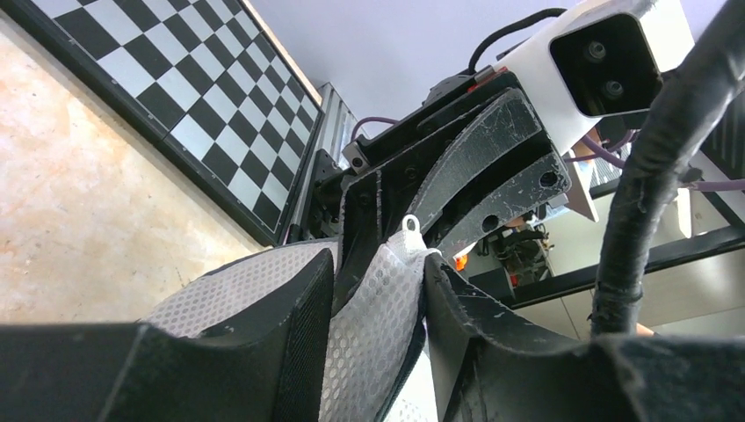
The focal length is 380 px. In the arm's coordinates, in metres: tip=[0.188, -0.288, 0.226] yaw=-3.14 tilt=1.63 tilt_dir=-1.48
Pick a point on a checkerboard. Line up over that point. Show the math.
Checkerboard: at (184, 52)
Going straight down, the gripper lands at: (358, 268)
Gap right in the image ≈ -0.083 m
Gap up in the image ≈ 0.302 m
Image right, in the arm's axes = (cos(yaw), sin(yaw)) = (cos(-3.14), sin(-3.14)) = (-1.000, -0.002)
Image up, in the arm's axes = (-sin(yaw), cos(yaw)) = (0.002, -1.000)
Move = gap right × image right + gap up × image up = -0.083 × (-1.000, -0.002) + 0.302 × (0.002, -1.000) = (0.084, -0.302) m
Target = tip + move = (0.188, -0.288) + (0.084, -0.302) = (0.272, -0.590) m
Distance to move = √(0.084² + (-0.302)²) = 0.313 m
Lined up before the move (within 0.02 m)? 0.313 ≥ 0.02, so no
